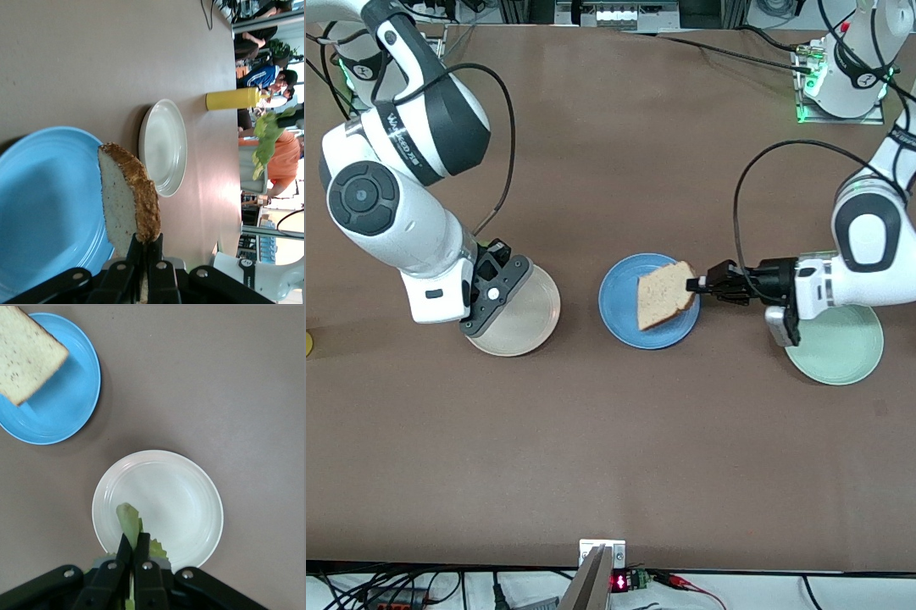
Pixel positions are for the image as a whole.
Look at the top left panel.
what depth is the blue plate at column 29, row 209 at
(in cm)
25.4 centimetres

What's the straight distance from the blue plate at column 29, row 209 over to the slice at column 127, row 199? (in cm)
15.1 centimetres

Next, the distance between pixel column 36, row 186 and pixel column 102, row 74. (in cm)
19.1 centimetres

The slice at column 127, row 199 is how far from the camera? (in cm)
15.5 centimetres

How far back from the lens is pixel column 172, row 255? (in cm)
58.1 centimetres

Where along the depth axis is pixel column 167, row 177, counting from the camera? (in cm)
54.8 centimetres

